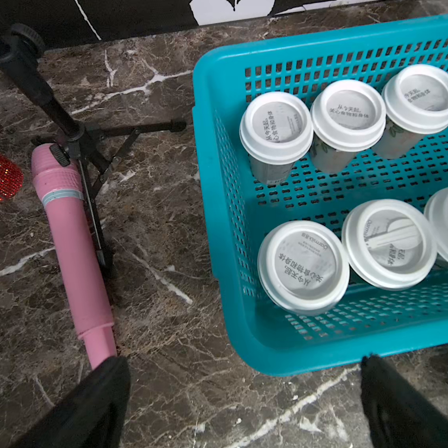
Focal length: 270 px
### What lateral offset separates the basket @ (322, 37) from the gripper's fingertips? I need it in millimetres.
Right by 76 mm.

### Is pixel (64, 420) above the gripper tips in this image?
No.

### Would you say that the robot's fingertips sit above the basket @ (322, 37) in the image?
No.

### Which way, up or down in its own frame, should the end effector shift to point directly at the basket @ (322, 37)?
Up.

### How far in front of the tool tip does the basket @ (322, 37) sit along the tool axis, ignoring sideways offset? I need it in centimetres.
23.9 cm.

